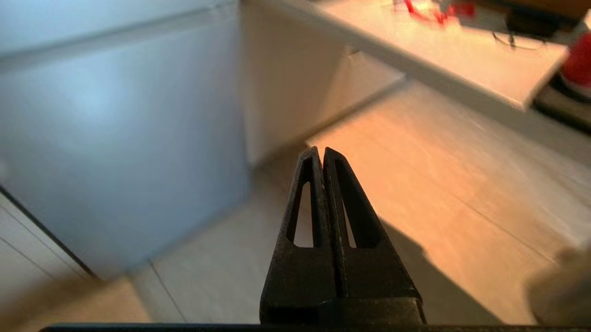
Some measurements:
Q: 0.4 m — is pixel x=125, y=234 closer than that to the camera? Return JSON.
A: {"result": false}
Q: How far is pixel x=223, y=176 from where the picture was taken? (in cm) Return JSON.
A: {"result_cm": 111.8}
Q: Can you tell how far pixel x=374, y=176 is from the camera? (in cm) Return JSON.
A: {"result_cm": 147.9}
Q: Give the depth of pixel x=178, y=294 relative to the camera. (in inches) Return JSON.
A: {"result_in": 41.3}
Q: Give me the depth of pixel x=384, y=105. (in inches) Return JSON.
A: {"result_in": 73.7}
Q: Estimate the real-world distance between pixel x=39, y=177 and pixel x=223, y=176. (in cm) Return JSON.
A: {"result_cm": 54.5}
